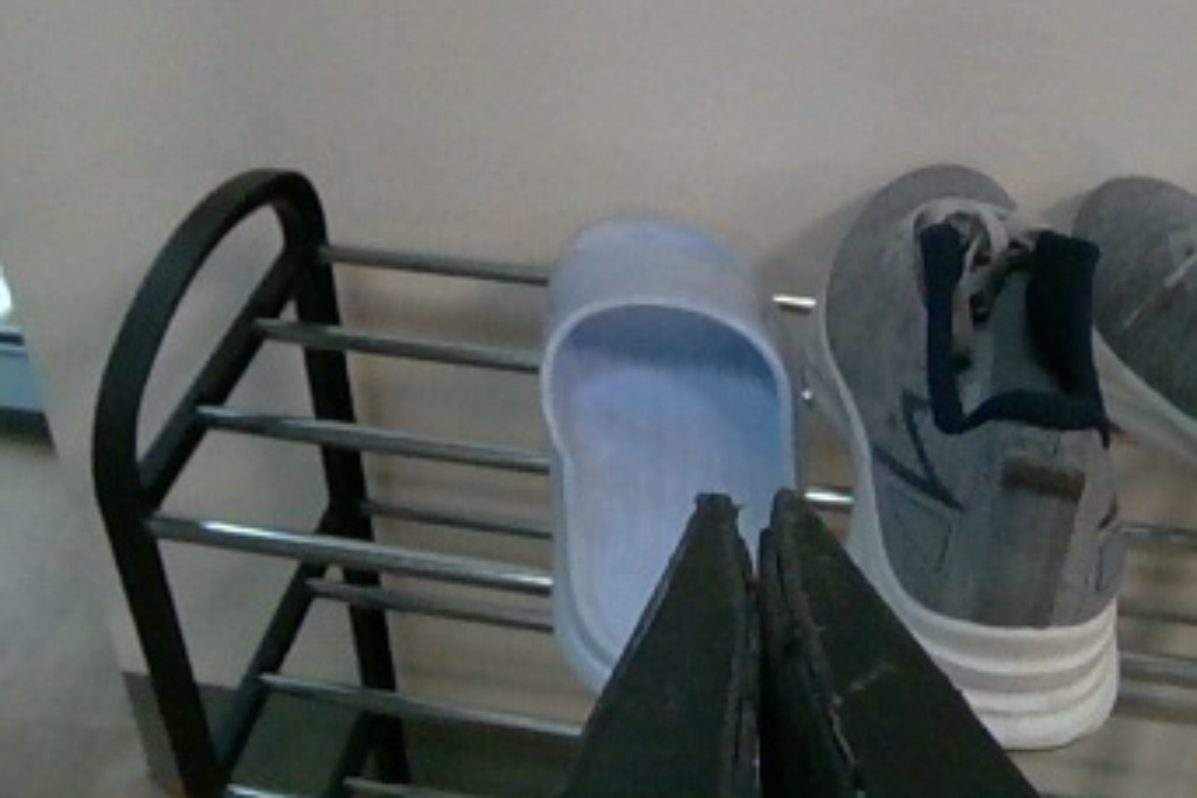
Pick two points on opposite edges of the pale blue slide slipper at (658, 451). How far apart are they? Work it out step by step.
True span ≈ 8.8 cm
Edge pixels: (551, 458), (795, 443)
Apparent span = √((795 − 551)² + (458 − 443)²) = 244 px
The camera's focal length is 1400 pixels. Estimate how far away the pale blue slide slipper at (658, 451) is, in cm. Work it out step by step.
Depth = focal length × true span ÷ apparent span = 1400 × 8.8 ÷ 244 = 50.5 cm
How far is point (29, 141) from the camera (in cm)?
66.4
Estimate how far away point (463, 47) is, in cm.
60.2
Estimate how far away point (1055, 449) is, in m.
0.344
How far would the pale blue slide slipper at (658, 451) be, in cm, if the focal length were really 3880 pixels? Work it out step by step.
Depth = focal length × true span ÷ apparent span = 3880 × 8.8 ÷ 244 = 139.9 cm
